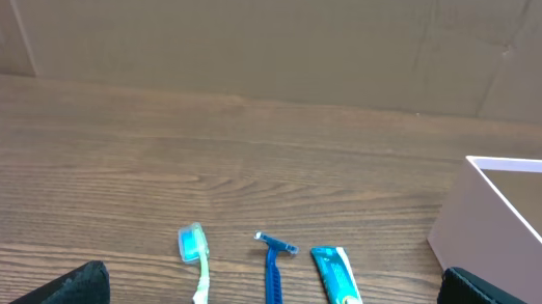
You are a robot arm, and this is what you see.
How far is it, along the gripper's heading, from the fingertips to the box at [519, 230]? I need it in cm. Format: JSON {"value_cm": 11.8}
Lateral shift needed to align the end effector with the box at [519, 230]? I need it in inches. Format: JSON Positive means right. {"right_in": 6.7}
